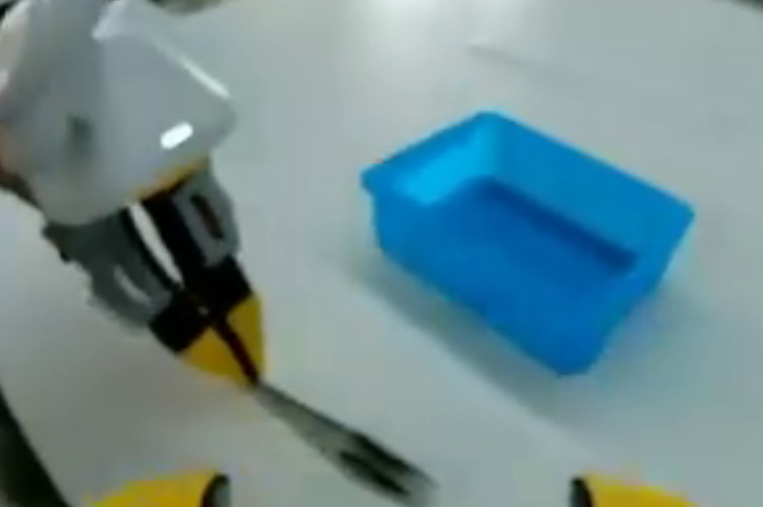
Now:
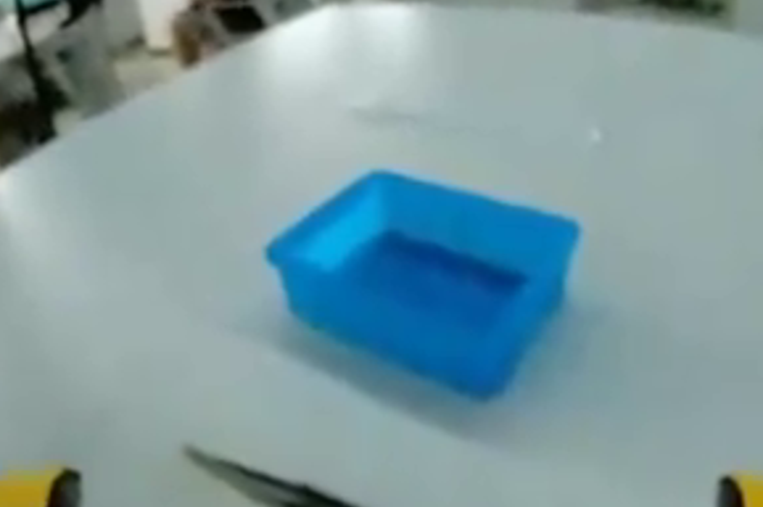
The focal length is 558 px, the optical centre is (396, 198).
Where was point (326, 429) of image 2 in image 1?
[396, 377]
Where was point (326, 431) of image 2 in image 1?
[396, 380]
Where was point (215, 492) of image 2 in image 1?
[267, 427]
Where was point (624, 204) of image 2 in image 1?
[729, 198]
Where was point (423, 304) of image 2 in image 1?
[517, 263]
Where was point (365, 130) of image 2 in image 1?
[474, 70]
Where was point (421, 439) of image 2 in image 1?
[494, 406]
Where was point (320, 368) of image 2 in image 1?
[400, 311]
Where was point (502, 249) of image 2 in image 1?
[607, 220]
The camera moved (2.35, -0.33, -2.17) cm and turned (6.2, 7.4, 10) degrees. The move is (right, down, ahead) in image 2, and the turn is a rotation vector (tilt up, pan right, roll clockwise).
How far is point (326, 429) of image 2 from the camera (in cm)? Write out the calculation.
Match in image 1: (396, 377)
Lens distortion: too large to triangulate
Estimated depth ≈ 30.0 cm
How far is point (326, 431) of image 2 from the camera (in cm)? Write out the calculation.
Match in image 1: (396, 380)
Lens distortion: too large to triangulate
Estimated depth ≈ 29.8 cm
